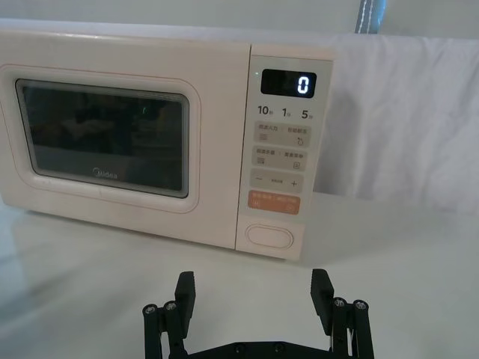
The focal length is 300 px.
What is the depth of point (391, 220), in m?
0.504
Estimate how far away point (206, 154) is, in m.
0.333
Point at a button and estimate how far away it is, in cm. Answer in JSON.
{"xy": [262, 235], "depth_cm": 35.4}
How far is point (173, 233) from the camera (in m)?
0.383
